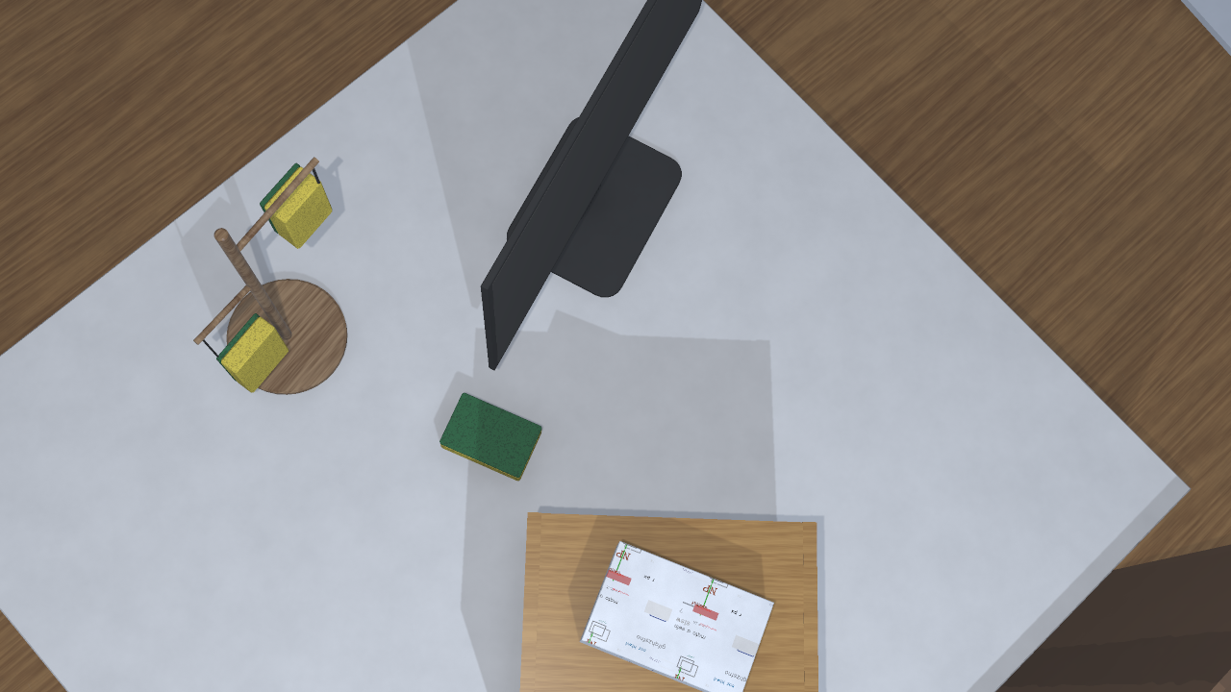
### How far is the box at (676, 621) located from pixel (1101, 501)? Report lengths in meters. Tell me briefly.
Looks like 0.68 m.

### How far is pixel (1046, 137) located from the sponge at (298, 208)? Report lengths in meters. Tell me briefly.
Looks like 1.71 m.

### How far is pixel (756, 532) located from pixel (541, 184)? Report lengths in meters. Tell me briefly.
Looks like 0.45 m.

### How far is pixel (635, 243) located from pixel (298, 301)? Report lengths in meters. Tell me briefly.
Looks like 0.45 m.

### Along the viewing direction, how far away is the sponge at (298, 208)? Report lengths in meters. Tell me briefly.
Roughly 1.50 m from the viewpoint.

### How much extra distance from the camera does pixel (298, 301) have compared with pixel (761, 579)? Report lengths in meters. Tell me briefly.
About 0.27 m further away.

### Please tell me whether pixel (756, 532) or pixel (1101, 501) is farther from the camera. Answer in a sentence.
Pixel (1101, 501) is further.

